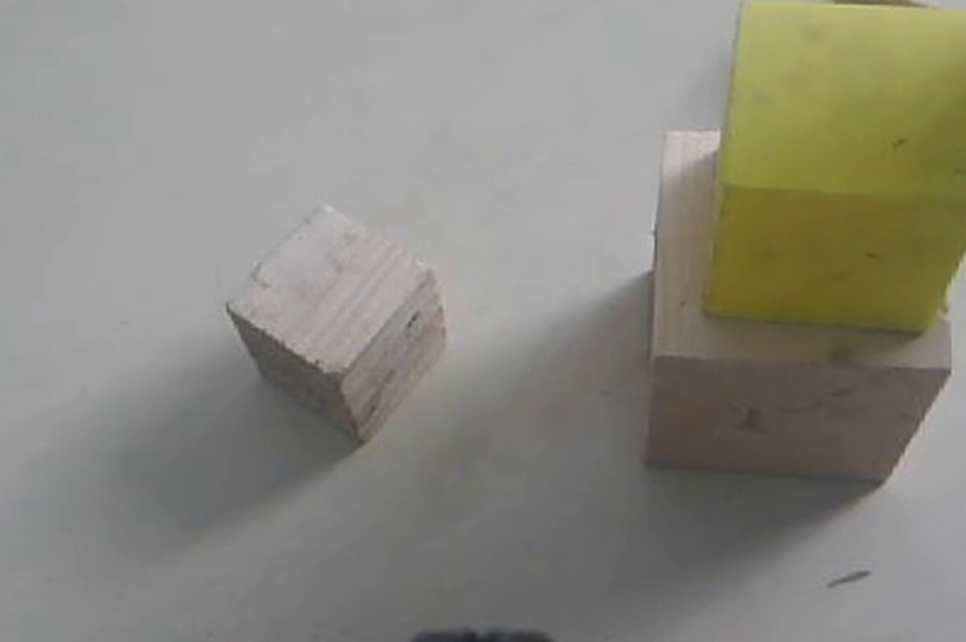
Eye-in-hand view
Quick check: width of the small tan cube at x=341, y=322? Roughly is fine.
Just about 0.07m.
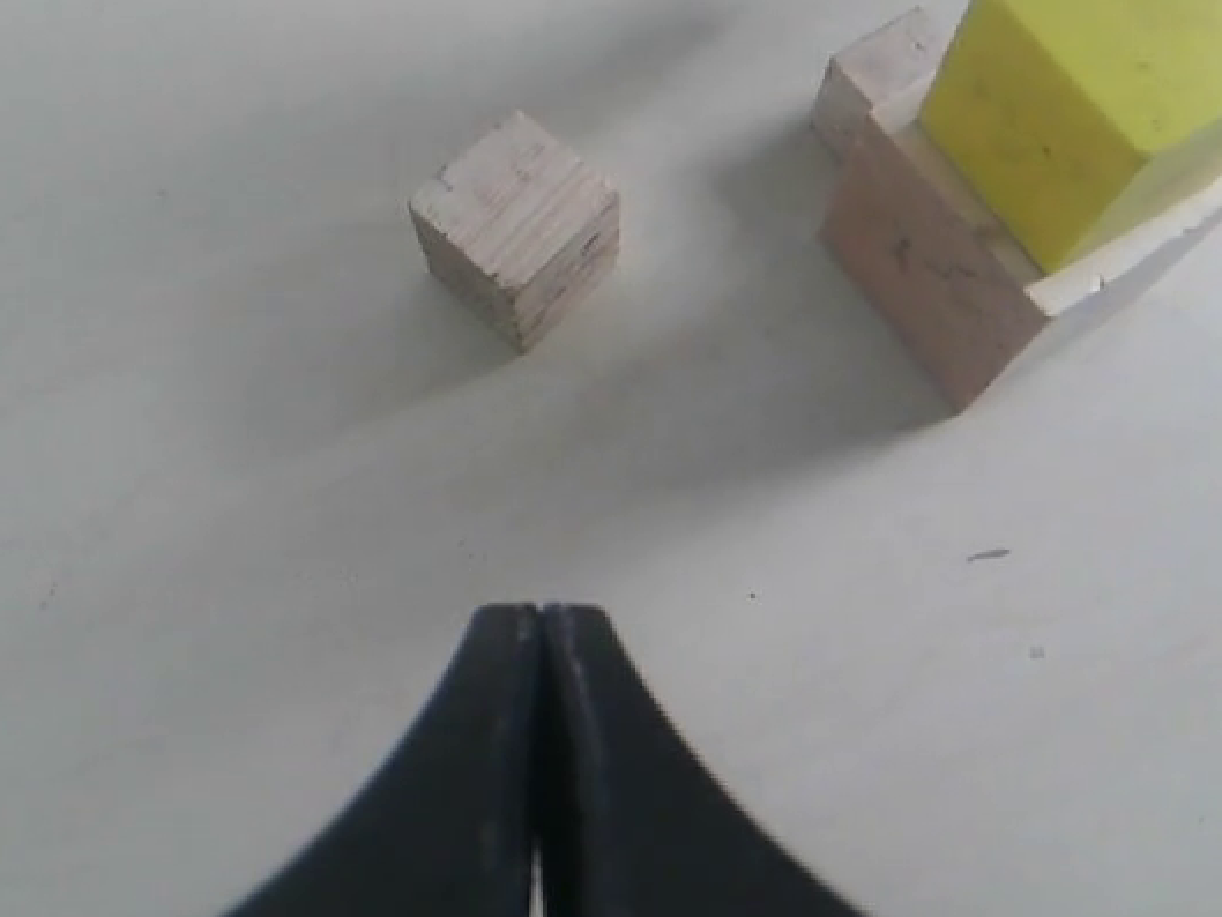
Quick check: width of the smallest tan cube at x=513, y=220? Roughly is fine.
Just about 0.06m.
